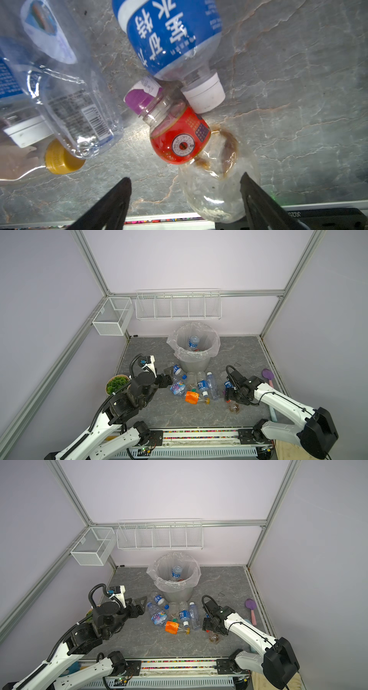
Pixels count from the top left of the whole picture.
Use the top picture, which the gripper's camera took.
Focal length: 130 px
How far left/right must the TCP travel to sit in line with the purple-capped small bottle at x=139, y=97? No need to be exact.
left 4 centimeters
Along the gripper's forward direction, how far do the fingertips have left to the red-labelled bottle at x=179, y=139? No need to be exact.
2 centimeters
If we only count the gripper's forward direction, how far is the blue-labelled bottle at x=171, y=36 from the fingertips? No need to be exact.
2 centimeters
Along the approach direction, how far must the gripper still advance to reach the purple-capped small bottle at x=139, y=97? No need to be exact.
4 centimeters
